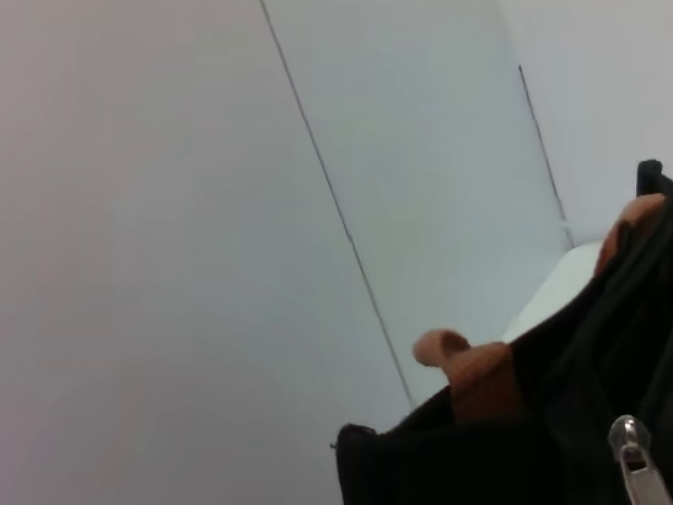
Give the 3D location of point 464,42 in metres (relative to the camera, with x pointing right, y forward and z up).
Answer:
(0.125, 0.737, 0.206)

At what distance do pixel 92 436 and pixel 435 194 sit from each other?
0.382m

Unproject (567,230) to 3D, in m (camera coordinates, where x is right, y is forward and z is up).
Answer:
(0.268, 0.868, 0.026)

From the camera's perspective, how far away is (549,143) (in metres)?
0.838

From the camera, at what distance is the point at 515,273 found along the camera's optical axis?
0.764m

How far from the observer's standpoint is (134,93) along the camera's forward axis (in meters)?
0.416

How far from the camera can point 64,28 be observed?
0.388 meters

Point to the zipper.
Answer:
(645, 493)

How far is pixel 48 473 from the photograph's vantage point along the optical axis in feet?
1.143

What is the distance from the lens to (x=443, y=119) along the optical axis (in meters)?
0.687

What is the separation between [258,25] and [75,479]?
307 mm

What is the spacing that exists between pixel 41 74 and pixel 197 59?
10.7 cm

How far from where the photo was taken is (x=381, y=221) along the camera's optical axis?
588mm

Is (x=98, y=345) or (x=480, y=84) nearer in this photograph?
(x=98, y=345)

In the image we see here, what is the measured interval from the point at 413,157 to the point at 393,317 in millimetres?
142

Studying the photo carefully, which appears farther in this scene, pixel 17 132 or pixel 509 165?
pixel 509 165

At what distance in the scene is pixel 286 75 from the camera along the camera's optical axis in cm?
52.1

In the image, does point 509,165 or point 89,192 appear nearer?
point 89,192
